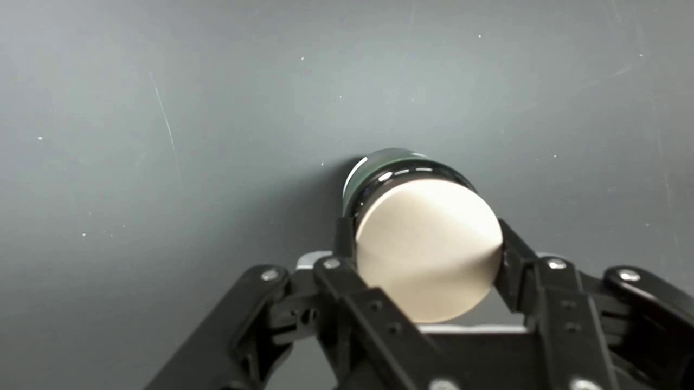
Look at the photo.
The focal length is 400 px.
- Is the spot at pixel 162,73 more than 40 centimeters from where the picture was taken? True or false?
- false
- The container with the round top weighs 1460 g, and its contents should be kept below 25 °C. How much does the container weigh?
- 1460 g
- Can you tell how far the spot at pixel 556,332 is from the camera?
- 8.6 centimeters
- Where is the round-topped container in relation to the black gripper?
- Between the gripper's fingers
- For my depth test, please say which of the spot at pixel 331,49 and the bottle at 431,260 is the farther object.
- the spot at pixel 331,49
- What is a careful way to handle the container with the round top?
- Hold it upright by its sides
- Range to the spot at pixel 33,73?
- 22.6 centimeters
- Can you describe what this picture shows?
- Seen from above, a dark, shiny container with a pale round top sits between black gripper fingers over a scratched grey surface.
